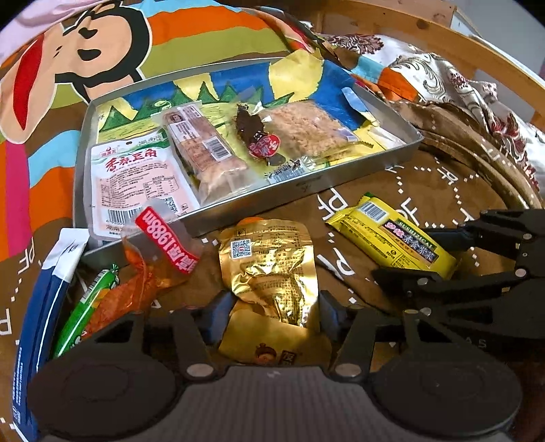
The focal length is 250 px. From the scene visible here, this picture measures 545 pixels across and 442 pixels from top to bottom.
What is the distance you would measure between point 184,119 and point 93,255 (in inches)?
6.04

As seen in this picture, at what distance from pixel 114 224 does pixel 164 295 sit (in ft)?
0.22

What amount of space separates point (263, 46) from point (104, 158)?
1.132 ft

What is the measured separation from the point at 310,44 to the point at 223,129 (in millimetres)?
323

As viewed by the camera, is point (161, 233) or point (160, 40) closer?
point (161, 233)

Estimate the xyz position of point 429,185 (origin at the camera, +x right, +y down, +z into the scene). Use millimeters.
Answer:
(160, -52, 222)

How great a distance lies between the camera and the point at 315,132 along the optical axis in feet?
0.77

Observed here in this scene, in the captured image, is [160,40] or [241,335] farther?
[160,40]

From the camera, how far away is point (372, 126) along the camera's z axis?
0.28 metres

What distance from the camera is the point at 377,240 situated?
175 mm

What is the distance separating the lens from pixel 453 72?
0.907 ft

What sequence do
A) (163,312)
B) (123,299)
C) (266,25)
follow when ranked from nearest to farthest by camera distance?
(123,299) → (163,312) → (266,25)

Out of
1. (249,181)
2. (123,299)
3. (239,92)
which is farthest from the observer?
(239,92)

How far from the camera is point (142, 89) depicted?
0.874 feet

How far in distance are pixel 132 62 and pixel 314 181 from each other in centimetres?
35.2

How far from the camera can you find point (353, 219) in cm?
19.0

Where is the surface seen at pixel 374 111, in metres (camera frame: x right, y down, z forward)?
(0.131, -0.162, 0.282)

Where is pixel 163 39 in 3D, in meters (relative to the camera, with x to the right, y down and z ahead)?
(-0.186, -0.329, 0.294)

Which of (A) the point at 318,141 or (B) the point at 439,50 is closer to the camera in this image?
(A) the point at 318,141

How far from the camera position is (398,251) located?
0.17 meters

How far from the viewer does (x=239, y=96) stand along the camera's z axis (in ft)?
0.99

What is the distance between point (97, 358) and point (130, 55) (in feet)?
1.42

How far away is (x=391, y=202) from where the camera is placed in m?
0.21
